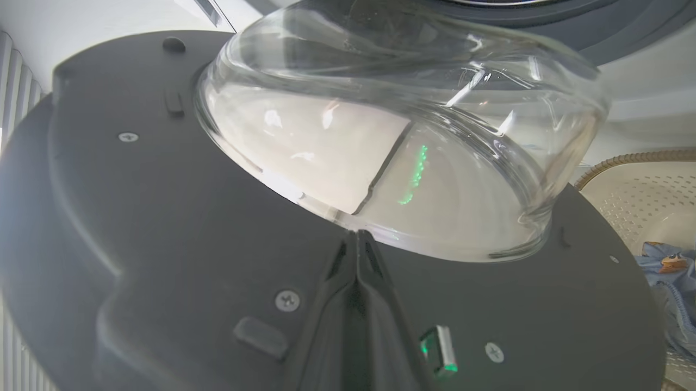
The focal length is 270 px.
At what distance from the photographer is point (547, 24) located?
24.6 centimetres

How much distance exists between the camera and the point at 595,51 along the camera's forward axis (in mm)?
222

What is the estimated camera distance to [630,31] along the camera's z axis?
19.0cm

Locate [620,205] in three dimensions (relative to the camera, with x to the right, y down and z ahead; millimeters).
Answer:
(389, 16, 362)

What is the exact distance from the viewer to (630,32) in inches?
7.52

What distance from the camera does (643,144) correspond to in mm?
317

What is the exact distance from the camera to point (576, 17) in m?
0.225

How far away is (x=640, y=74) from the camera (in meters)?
0.226

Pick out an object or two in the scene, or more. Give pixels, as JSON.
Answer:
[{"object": "glass bowl", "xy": [412, 135]}]

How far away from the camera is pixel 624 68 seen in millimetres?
229
